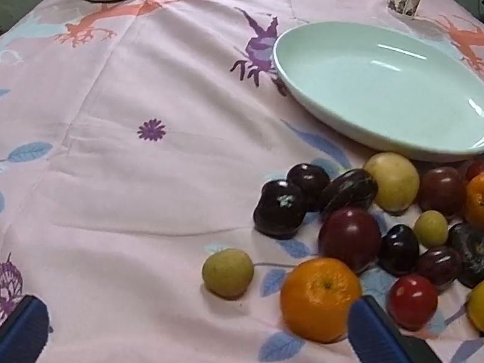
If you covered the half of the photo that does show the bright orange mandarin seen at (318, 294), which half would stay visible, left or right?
left
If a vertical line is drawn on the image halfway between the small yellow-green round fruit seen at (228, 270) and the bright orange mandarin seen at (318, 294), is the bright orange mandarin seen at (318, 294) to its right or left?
right
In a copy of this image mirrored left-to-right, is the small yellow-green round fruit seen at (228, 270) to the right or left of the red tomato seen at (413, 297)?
right
